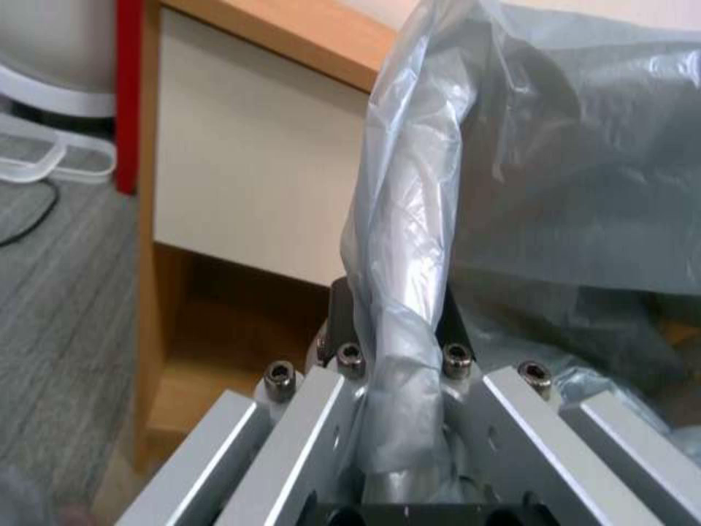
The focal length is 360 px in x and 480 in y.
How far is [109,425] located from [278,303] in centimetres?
27.8

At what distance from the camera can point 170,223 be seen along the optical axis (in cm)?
30.5

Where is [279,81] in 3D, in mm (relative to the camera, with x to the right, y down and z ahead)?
(-53, -101, 263)

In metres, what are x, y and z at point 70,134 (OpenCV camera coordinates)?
(-0.663, -0.230, 0.833)

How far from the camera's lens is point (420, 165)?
0.371 feet

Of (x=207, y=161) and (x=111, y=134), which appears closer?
(x=207, y=161)

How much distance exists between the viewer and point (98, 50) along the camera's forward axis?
784mm

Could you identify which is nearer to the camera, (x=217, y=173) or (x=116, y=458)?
(x=217, y=173)

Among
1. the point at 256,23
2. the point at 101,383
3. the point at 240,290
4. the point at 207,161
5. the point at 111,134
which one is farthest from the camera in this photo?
the point at 111,134

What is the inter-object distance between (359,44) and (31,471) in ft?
1.686

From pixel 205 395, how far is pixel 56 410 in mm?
195

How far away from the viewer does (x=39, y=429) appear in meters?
0.445

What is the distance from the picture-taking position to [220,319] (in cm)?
56.8

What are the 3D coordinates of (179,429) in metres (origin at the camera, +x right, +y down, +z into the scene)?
(-0.210, 0.151, 0.434)

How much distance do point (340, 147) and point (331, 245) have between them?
73 millimetres

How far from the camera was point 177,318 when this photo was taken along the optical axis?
1.671 feet

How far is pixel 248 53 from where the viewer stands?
0.252m

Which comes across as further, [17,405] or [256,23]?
[17,405]

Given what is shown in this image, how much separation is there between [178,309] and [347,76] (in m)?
0.389

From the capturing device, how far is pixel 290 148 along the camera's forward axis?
0.288 meters

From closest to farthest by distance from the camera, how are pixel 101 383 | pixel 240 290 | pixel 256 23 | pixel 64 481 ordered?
pixel 256 23, pixel 64 481, pixel 101 383, pixel 240 290

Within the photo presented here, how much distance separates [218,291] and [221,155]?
358 millimetres

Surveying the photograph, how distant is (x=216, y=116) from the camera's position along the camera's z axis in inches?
10.65
